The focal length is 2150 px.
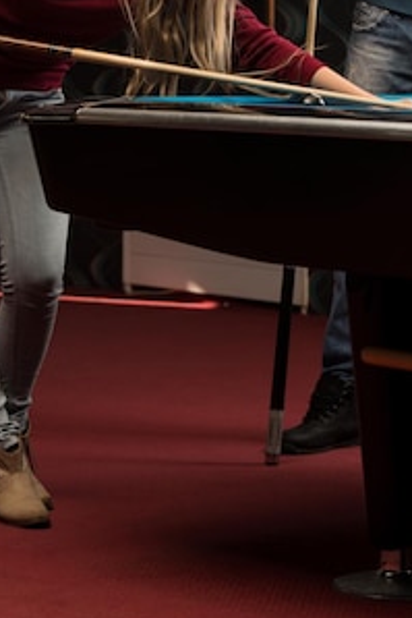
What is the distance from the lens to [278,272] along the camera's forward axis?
5990 millimetres

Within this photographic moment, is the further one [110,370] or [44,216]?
[110,370]

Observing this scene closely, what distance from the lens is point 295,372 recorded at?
16.4ft

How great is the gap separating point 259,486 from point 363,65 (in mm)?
817

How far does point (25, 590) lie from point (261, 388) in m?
1.79

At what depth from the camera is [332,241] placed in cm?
260

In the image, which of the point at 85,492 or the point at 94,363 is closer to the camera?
the point at 85,492

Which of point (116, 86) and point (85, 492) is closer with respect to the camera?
point (85, 492)

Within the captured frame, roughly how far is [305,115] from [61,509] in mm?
1148

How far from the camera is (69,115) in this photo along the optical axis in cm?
279

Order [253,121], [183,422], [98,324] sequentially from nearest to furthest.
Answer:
[253,121]
[183,422]
[98,324]

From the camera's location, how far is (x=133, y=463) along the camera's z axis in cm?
393

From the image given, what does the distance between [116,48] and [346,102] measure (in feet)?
11.4

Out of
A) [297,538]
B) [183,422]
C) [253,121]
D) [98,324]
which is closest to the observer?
[253,121]

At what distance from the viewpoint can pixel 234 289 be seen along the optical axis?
6.15m

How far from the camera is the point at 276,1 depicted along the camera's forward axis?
6033 mm

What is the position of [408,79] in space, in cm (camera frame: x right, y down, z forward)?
(38, -42, 397)

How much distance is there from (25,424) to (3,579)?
0.46m

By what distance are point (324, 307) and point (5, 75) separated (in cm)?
274

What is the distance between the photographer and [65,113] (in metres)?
2.80

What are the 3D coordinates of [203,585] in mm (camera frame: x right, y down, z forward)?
(-3, 390, 3063)

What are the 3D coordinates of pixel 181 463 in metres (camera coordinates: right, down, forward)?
(-0.05, 0.28, 3.94)

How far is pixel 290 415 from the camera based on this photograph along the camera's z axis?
443cm
